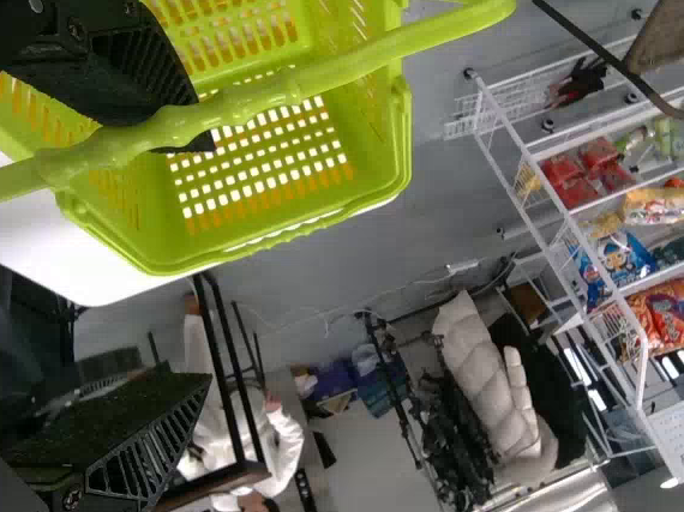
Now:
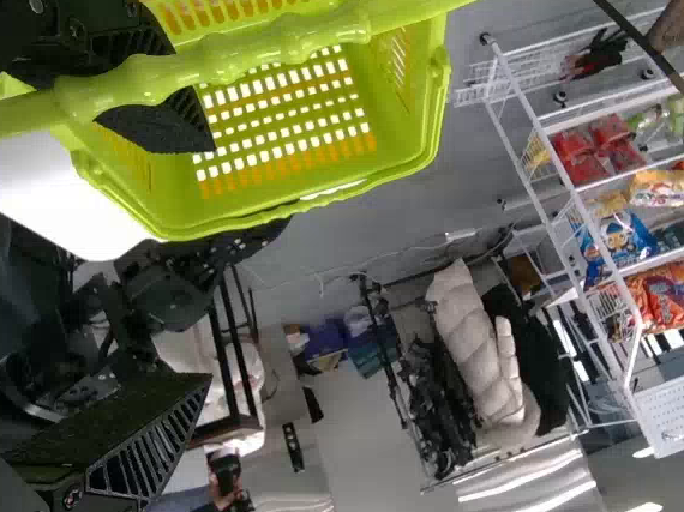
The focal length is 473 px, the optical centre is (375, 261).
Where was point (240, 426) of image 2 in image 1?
[248, 472]
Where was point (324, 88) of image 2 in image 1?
[302, 124]
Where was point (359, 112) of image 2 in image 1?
[336, 144]
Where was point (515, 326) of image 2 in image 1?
[524, 356]
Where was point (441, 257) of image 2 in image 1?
[445, 290]
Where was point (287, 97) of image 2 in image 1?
[267, 135]
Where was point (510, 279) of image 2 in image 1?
[515, 309]
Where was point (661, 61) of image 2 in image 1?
[640, 84]
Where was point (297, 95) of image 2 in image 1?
[276, 132]
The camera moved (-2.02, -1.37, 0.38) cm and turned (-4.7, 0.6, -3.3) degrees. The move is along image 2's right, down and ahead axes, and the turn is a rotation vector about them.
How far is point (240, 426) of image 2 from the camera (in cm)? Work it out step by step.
Same point in image 1: (248, 472)
Lens distortion: small
Without the rotation = (248, 472) rotated by (4.7, -0.6, 3.3) degrees = (236, 420)
Shift in y = 420 − 426 = -6 px, too small to triangulate
Depth ≈ 163.7 cm
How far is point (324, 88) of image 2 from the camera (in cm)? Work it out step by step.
Same point in image 1: (302, 124)
Lens distortion: small
Without the rotation = (302, 124) rotated by (4.7, -0.6, 3.3) degrees = (304, 76)
Shift in x = 304 − 324 = -20 px
Pixels from centre = 304 − 375 = -71 px
Depth = (focal length × move right − pixels from centre × move ahead) / shift = (473 × (-2.02) − (-71) × 0.38) / (-20) = (-955.46 − (-26.98)) / (-20) = -928.48 / (-20) = 46.4 cm
